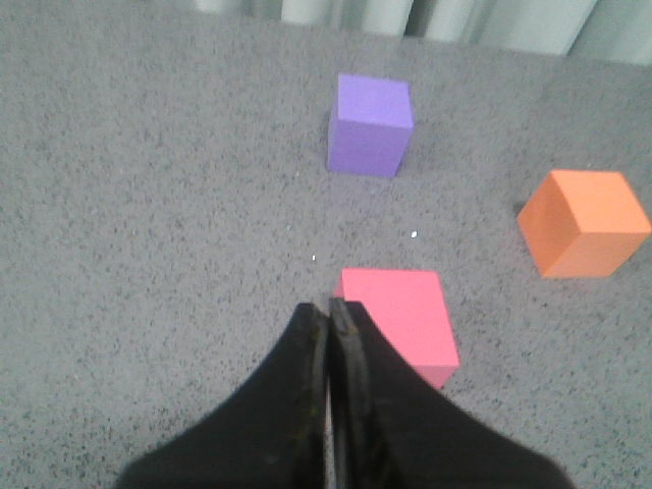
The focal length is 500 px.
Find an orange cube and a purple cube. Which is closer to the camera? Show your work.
Orange cube: at (583, 223), depth ≈ 35.5 cm
Purple cube: at (370, 127), depth ≈ 39.6 cm
Comparison: 35.5 < 39.6
Closer to the camera: orange cube
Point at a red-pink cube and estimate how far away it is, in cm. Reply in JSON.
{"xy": [403, 303], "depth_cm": 29.2}
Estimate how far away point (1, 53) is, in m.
0.47
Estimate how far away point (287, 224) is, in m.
0.39
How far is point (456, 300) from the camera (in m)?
0.37
